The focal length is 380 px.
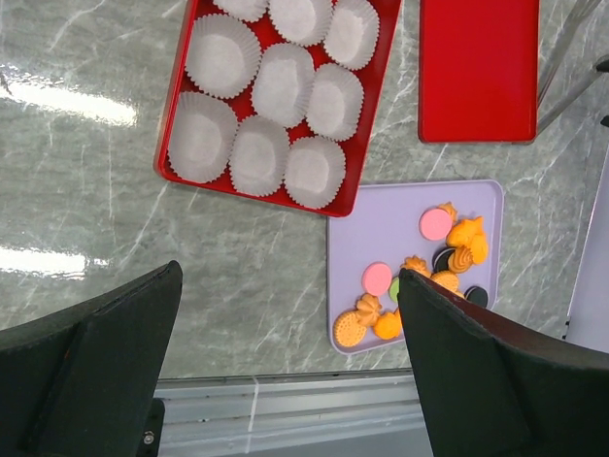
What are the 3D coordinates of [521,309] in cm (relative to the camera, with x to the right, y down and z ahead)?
(38.2, 14.2, 66.5)

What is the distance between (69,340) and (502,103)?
630 mm

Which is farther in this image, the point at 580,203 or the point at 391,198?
the point at 580,203

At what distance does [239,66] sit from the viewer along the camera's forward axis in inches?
14.70

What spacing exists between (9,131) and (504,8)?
62.4 centimetres

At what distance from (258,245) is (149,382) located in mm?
315

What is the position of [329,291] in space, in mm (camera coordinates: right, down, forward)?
(32, 79, 476)

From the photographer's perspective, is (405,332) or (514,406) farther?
(405,332)

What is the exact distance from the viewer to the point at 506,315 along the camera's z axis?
0.650 m

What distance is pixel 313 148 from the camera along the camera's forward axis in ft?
1.426

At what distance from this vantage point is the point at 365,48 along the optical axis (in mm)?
431

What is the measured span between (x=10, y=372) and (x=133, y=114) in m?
0.343

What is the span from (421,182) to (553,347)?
0.457m

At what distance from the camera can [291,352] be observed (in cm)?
47.3

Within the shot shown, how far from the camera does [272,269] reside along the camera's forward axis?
44.5 cm

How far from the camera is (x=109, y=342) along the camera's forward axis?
0.312 feet

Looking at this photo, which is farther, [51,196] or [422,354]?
[51,196]

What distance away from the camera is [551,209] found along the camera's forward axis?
2.164ft

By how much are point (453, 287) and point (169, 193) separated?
0.405 metres

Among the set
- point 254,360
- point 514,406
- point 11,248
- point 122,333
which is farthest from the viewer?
point 254,360

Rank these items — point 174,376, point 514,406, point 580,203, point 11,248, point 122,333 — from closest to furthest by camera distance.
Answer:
point 514,406 → point 122,333 → point 11,248 → point 174,376 → point 580,203

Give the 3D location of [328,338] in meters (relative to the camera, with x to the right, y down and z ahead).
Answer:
(0.031, 0.142, 0.492)

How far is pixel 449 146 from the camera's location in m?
0.534
